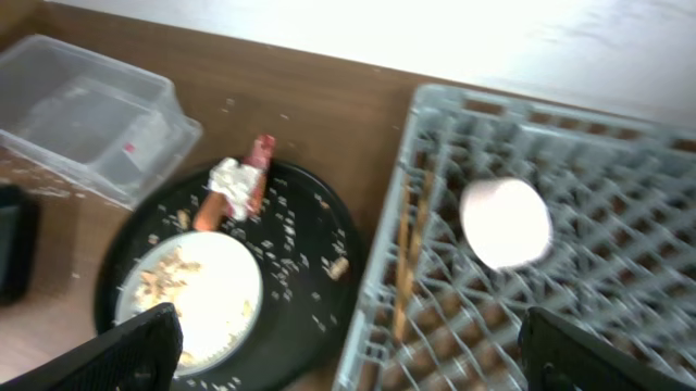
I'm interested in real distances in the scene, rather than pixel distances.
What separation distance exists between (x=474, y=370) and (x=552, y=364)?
0.389 meters

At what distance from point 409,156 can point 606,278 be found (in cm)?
31.7

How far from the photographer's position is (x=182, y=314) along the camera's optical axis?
456 mm

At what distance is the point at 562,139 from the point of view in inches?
20.84

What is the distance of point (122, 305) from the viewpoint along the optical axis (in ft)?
1.542

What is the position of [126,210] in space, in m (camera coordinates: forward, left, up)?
(0.555, 0.346, -0.025)

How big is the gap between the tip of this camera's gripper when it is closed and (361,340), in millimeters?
312

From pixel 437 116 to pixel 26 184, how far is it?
69.3cm

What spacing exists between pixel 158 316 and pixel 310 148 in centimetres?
53.7

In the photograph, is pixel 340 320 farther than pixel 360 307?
Yes

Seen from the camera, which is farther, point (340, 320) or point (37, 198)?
point (37, 198)

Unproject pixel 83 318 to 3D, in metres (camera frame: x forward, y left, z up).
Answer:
(0.470, 0.353, -0.168)

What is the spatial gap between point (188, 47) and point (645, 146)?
85.0 centimetres

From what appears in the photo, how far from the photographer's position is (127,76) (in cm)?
60.4

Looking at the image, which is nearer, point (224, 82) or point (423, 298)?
point (423, 298)

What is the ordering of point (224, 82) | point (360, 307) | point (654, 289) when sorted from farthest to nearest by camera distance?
point (224, 82)
point (654, 289)
point (360, 307)

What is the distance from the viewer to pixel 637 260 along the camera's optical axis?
1.571ft

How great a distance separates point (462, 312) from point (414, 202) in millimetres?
170

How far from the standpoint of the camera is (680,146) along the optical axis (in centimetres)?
49.9

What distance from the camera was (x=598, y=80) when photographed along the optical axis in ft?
1.951

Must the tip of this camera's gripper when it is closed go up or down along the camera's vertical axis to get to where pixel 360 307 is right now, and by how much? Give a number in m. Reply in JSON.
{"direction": "down", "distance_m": 0.084}

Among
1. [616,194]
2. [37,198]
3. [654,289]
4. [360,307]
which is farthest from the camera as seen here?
[37,198]

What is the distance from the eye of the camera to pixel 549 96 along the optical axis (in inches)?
25.48

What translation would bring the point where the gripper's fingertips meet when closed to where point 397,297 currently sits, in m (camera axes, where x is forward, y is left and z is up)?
(0.357, -0.068, -0.097)

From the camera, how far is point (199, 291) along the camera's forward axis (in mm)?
471

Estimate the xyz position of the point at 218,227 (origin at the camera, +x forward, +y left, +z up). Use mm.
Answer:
(527, 189, -50)

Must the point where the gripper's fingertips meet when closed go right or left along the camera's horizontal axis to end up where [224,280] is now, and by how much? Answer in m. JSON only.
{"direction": "left", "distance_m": 0.164}
